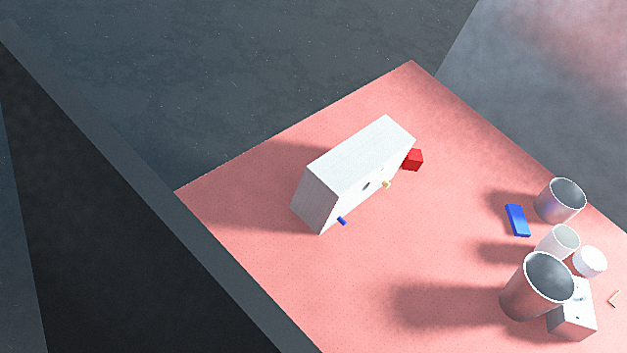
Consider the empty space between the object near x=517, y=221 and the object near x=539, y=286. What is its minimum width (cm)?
10

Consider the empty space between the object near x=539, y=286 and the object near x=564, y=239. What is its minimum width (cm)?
7

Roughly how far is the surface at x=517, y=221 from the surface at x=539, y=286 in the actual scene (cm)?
14

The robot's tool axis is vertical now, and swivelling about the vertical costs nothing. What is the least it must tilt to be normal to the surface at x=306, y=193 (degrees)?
90

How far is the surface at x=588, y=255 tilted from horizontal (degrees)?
1

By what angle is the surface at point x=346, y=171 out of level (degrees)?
0

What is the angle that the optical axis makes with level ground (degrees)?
48

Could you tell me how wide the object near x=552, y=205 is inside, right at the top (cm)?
7

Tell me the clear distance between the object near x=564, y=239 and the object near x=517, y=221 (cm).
2

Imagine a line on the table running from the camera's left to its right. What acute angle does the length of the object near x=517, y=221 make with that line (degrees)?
86

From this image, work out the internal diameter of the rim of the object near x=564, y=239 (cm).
5

